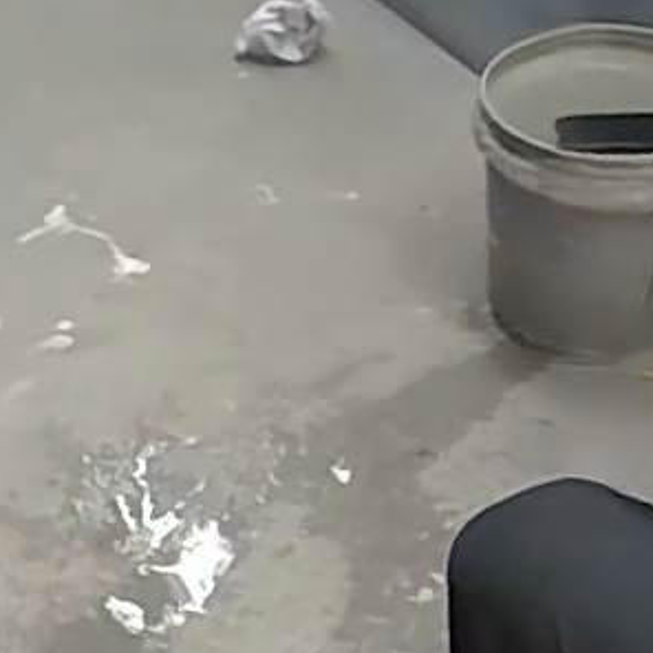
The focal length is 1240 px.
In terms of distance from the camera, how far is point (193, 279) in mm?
1565

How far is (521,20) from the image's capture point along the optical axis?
1897mm

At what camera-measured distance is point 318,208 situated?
5.436 ft

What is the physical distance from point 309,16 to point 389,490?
3.225 feet

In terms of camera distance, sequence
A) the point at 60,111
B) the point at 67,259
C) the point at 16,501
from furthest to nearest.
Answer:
the point at 60,111, the point at 67,259, the point at 16,501

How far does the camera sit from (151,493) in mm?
1241

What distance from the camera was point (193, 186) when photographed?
1676mm

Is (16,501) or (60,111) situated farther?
(60,111)

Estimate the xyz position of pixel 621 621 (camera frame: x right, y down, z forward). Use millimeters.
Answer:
(141, 141, 580)

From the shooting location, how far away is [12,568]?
114.9 centimetres

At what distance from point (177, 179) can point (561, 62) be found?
551 mm

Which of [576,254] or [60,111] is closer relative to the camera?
[576,254]

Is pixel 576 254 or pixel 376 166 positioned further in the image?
pixel 376 166

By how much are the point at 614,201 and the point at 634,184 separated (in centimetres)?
2.7

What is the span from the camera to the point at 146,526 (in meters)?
1.211

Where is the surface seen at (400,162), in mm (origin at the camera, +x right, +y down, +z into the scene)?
(98, -215, 1650)

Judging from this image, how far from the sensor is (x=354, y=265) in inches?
64.48

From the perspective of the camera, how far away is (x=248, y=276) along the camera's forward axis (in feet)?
5.310

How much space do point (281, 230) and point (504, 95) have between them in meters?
0.390

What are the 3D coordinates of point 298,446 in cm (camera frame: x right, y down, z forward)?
(-2.8, 12.2, 125.1)

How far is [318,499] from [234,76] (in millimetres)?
915

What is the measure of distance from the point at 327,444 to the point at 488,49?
994 millimetres

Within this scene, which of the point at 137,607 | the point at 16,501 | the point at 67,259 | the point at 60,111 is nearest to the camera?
the point at 137,607
